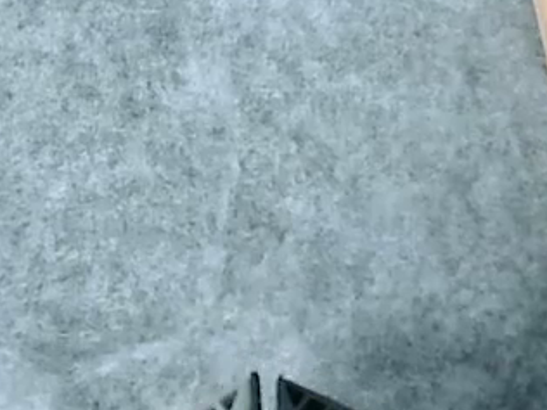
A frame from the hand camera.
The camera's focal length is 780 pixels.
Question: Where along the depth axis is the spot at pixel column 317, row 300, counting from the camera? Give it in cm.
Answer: 14.7 centimetres from the camera.

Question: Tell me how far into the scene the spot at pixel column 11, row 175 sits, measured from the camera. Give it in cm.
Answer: It's roughly 17.9 centimetres from the lens.

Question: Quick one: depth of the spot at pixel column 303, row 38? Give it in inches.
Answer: Around 6.4 inches.

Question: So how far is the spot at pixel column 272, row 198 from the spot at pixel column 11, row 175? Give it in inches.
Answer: My estimate is 2.4 inches.

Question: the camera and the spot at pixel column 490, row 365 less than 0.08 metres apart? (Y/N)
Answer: N

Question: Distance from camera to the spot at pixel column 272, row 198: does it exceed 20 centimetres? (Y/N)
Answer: N

